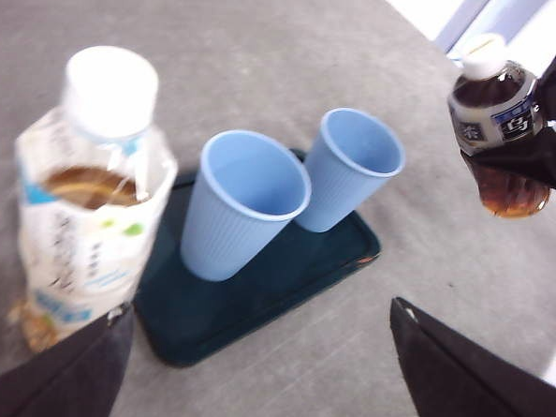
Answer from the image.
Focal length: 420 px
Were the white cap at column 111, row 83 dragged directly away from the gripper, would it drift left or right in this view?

Left.

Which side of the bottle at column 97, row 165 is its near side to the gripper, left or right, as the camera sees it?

Right.

